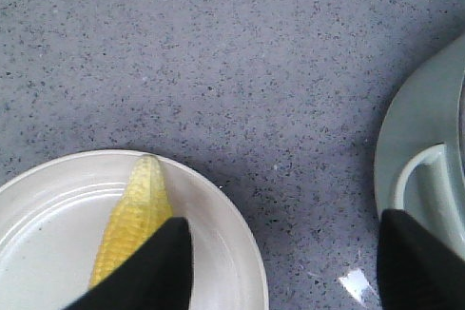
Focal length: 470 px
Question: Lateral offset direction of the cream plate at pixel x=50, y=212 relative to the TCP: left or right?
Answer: Easy: left.

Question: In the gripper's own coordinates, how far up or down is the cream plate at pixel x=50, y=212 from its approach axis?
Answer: It's 0.095 m down in the gripper's frame.

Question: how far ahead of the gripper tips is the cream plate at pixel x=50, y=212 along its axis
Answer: Something like 0.171 m.

